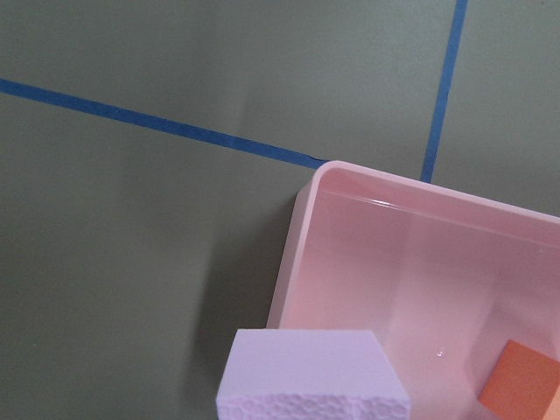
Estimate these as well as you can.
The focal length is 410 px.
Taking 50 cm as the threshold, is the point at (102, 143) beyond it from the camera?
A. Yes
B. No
B
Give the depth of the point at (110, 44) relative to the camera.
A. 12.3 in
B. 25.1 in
A
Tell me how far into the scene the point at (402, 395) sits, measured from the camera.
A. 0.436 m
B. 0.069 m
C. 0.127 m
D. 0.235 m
C
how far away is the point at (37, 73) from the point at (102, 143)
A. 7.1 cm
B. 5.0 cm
A
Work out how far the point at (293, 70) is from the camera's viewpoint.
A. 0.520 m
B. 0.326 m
B
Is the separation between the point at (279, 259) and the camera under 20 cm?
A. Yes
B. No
B
